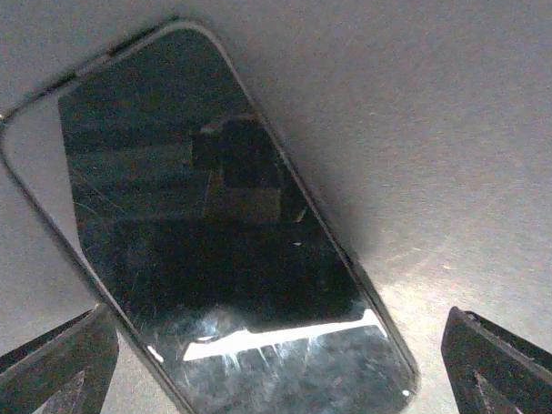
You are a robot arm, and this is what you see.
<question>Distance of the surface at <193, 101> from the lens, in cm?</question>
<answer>11.1 cm.</answer>
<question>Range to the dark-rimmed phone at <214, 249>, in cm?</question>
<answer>11.6 cm.</answer>
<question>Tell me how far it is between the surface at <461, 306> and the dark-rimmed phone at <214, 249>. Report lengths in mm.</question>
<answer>95 mm.</answer>
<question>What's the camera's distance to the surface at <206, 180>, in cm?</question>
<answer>11.4 cm.</answer>
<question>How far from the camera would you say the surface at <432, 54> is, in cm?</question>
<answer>11.8 cm.</answer>
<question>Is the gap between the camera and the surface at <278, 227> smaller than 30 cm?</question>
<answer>Yes.</answer>
